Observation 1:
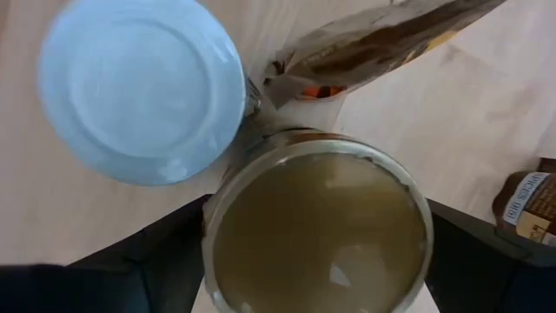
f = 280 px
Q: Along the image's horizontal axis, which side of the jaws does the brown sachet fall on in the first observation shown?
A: right
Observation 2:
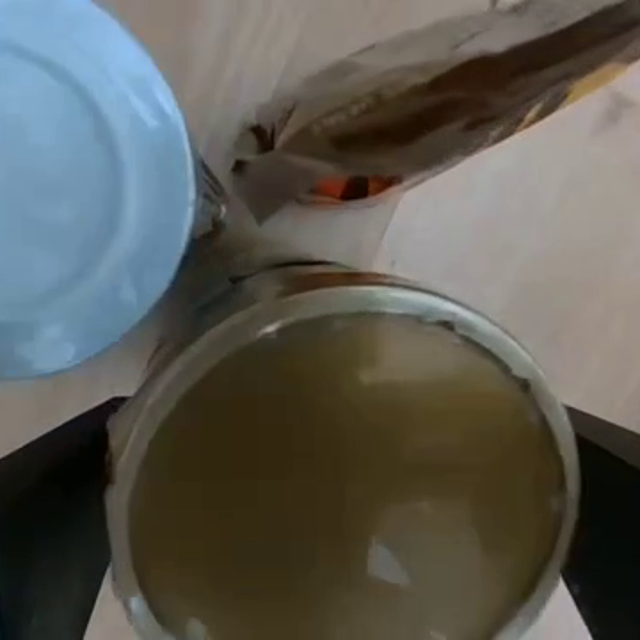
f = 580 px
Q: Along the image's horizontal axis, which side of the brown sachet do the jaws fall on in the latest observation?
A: left
